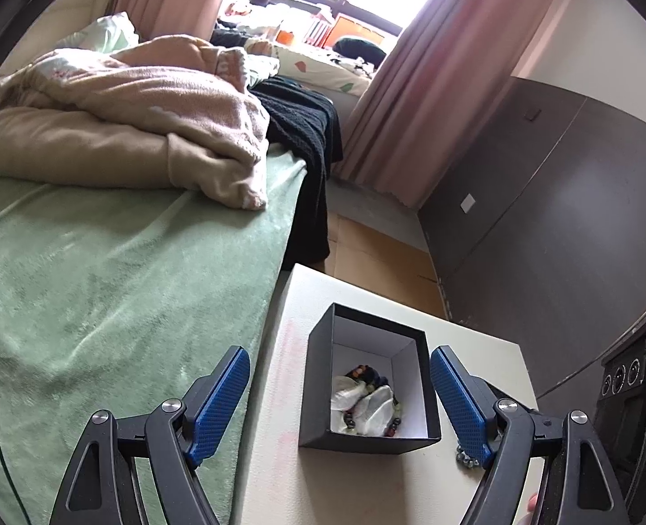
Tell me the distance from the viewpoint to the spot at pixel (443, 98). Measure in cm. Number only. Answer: 122.6
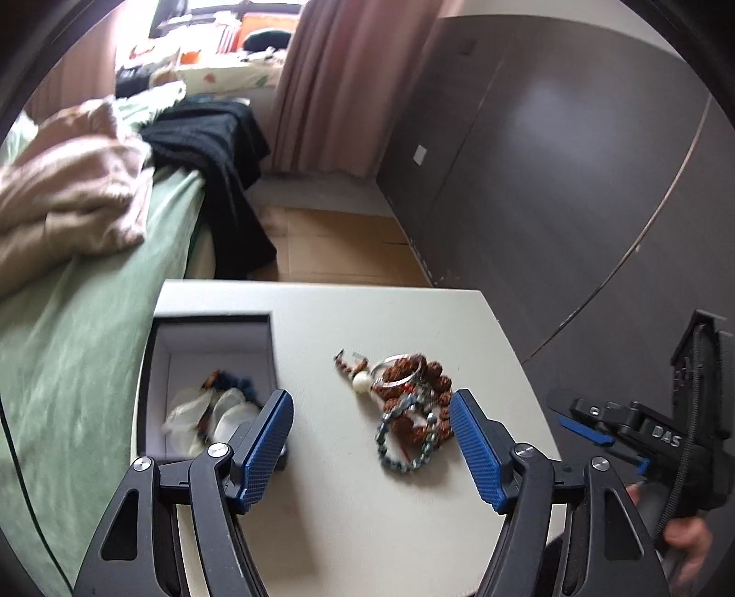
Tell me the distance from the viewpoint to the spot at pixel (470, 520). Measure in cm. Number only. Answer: 20.0
